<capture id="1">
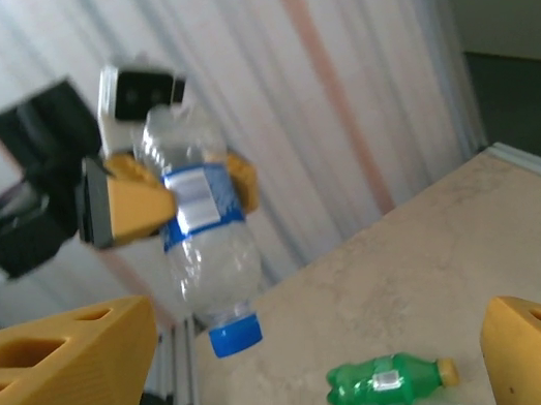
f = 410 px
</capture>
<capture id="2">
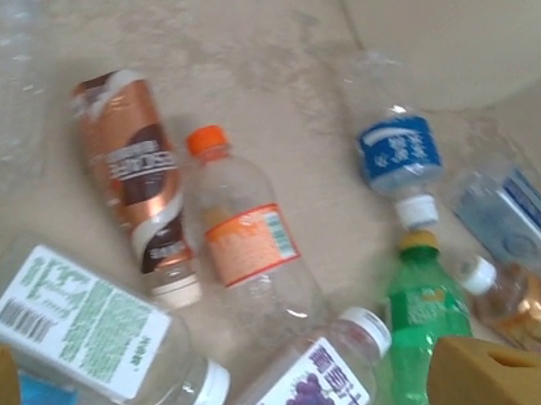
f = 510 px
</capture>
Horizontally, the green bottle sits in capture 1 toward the right.
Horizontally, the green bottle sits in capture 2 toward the right.
